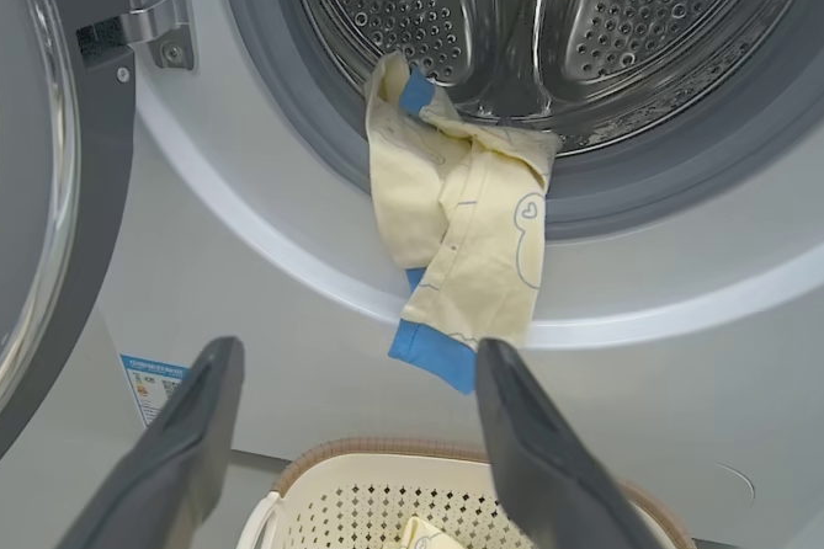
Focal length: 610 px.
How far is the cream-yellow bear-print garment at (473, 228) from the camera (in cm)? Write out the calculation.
Physical size ~ 9.9 cm
Opposite edges: (375, 216), (543, 237)
Size in pixels = sqrt((543 - 375)**2 + (237 - 216)**2) = 169 px
Distance from the camera = focal length * physical size / size in pixels = 610 * 9.9 / 169 = 35.7 cm
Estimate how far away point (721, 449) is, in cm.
44.9
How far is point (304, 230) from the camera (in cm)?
40.2
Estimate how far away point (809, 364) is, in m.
0.38
